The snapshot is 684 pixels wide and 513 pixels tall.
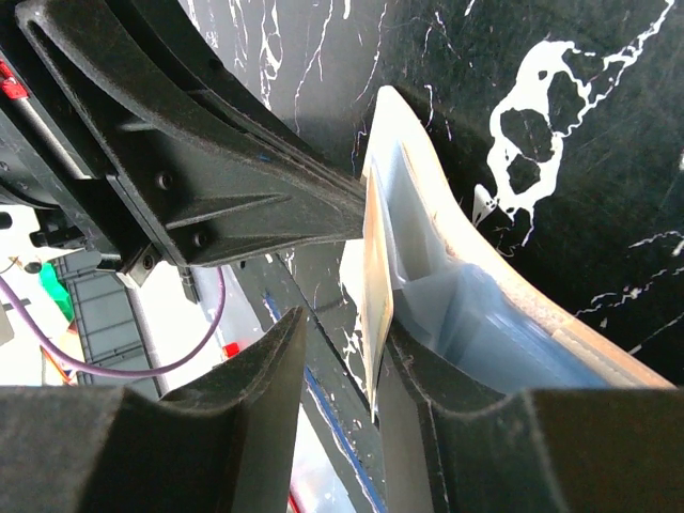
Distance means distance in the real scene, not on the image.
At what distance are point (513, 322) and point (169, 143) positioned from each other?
0.123 m

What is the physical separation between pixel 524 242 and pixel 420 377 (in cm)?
5.4

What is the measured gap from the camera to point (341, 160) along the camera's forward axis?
0.617ft

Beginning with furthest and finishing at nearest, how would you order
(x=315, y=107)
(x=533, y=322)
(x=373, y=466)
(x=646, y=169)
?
(x=373, y=466)
(x=315, y=107)
(x=533, y=322)
(x=646, y=169)

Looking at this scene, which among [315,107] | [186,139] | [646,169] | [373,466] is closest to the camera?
[646,169]

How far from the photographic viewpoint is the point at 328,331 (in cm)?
26.5

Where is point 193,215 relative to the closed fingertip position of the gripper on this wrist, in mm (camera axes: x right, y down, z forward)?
(-53, -37, 6)

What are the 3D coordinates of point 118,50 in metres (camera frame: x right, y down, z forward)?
(-0.064, -0.060, 0.118)

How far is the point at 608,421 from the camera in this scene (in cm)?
3.2

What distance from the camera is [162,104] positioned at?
0.409 feet

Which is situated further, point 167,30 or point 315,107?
point 315,107

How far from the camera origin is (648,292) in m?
0.091

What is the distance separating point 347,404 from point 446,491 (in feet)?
0.775

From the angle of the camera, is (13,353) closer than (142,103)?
No

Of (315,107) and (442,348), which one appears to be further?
(315,107)

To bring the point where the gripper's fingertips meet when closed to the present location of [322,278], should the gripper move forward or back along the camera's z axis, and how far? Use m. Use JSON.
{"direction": "forward", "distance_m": 0.100}

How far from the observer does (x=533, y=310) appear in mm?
107

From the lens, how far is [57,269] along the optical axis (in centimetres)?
252.6

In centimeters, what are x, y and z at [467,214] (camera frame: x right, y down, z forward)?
(3.9, -1.5, 13.1)

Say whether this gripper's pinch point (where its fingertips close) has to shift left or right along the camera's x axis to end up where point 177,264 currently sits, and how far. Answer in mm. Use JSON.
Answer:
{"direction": "left", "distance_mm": 67}

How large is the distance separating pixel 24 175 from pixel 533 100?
17.0cm

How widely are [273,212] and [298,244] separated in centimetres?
1.7

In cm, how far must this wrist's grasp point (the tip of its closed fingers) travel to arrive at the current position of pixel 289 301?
18.6

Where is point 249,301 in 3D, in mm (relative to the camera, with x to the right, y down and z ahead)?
(-98, 43, 440)

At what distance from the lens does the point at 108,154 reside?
133 millimetres

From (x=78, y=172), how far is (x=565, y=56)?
141 millimetres

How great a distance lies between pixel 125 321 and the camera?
2405 mm
